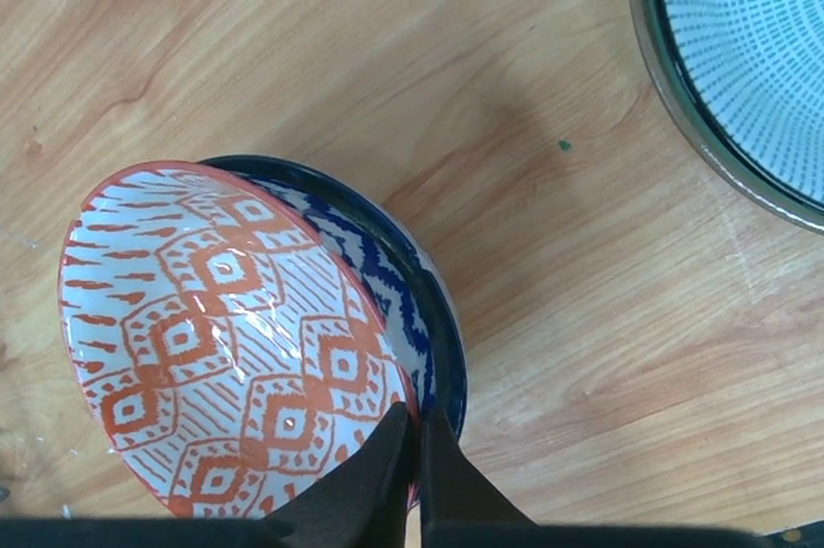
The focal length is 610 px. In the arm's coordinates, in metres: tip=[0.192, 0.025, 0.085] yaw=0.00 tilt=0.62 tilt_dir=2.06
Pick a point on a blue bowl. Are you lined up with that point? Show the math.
Blue bowl: pixel (371, 240)
Spot straight below the gripper: (491, 327)
Offset right in the picture ≈ -0.010 m
Offset up in the picture ≈ 0.043 m
Picture right, in the arm's axes = (cos(yaw), sin(yaw)) = (cos(0.00), sin(0.00)) = (1.000, 0.000)
Picture up, in the arm's axes = (-sin(yaw), cos(yaw)) = (0.000, 1.000)
Move = offset right × picture right + offset up × picture up = -0.010 × (1.000, 0.000) + 0.043 × (0.000, 1.000) = (-0.010, 0.043) m
Goal = tip + move = (0.192, 0.025) + (-0.010, 0.043) = (0.182, 0.068) m
Distance to move = √((-0.010)² + 0.043²) = 0.044 m
Lined up (within 0.02 m)? 0.044 ≥ 0.02, so no
